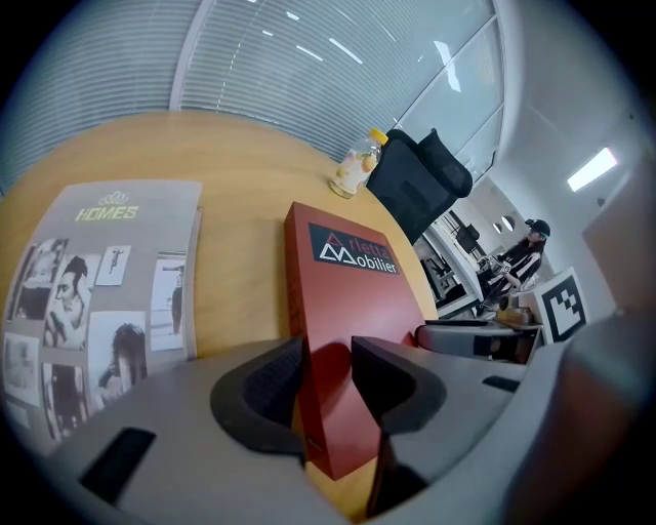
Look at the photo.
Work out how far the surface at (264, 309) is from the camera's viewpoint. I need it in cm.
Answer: 12.9cm
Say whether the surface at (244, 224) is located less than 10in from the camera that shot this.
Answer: yes
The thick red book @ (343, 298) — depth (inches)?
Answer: 4.9in
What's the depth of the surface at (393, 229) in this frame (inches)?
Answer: 16.6in
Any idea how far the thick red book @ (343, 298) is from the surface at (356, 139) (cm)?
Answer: 100.2cm
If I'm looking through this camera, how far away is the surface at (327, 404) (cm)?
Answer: 8.4cm
